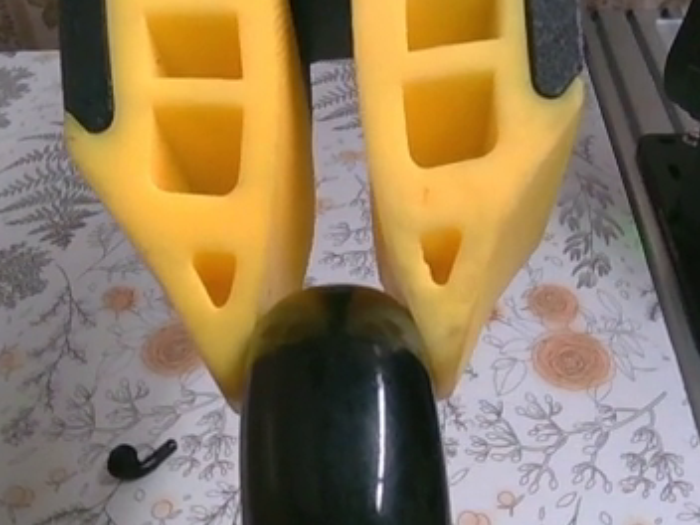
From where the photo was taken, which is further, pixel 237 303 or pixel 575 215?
pixel 575 215

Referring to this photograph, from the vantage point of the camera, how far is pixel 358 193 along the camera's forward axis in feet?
1.653

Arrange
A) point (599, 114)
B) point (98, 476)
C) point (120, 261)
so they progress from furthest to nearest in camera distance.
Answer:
point (599, 114) > point (120, 261) > point (98, 476)

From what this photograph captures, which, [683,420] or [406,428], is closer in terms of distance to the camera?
[406,428]

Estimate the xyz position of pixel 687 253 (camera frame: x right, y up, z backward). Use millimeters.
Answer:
(186, 5, -429)

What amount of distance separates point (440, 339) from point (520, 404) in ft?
0.972

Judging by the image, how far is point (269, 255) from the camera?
0.294 ft

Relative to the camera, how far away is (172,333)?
16.40 inches

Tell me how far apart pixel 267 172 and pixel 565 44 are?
0.120 feet

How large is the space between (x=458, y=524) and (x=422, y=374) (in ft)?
0.886

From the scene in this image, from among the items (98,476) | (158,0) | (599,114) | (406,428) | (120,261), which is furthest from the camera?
(599,114)

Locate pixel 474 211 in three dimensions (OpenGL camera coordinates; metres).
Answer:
(0.014, 0.006, -0.087)

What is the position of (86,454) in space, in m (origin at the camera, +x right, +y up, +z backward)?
(-0.124, -0.090, -0.359)

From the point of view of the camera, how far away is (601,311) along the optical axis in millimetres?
414

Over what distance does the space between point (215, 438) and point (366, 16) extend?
30.2cm

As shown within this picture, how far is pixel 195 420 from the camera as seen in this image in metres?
0.371

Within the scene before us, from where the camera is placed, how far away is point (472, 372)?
1.267 feet

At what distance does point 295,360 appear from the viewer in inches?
2.81

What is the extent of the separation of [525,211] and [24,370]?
368 millimetres

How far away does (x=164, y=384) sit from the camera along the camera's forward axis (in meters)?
0.390

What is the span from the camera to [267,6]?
0.296ft

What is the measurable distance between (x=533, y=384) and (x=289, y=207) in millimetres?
307
